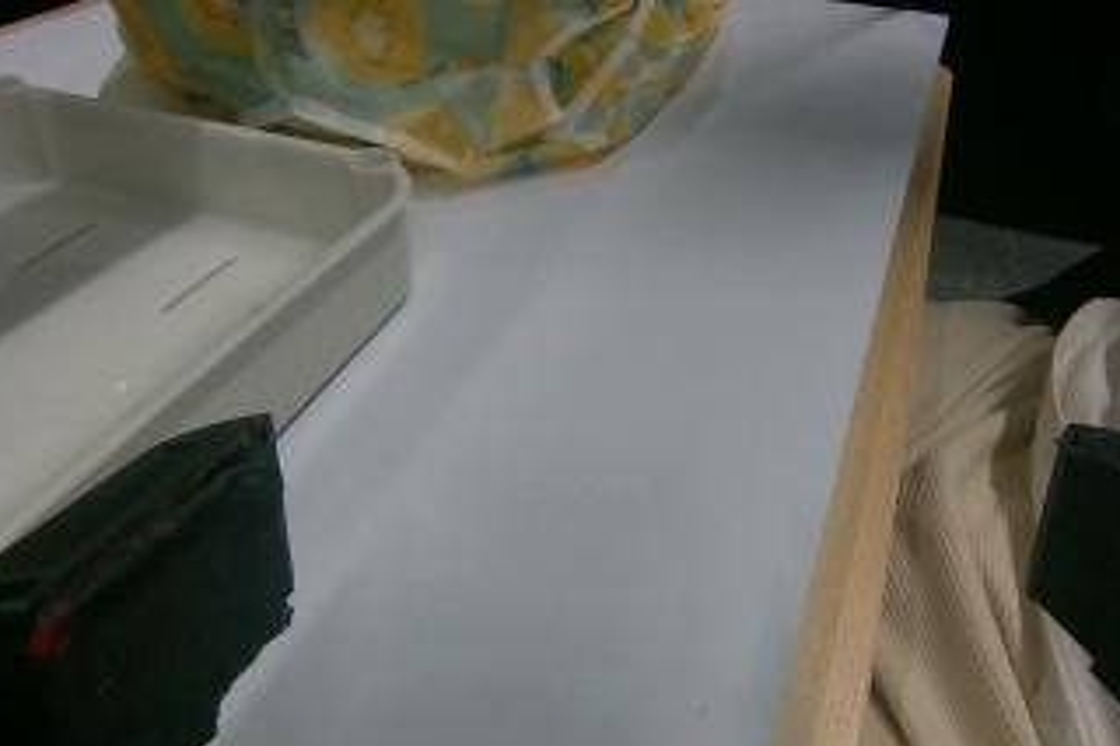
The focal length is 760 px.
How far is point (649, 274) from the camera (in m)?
0.269
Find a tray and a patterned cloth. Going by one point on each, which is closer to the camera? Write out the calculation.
Tray: at (194, 246), depth ≈ 27.1 cm
Patterned cloth: at (425, 61), depth ≈ 31.1 cm
Compare the depths: 27.1 < 31.1
Closer: tray
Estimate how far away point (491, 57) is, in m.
0.325
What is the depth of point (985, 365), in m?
0.289
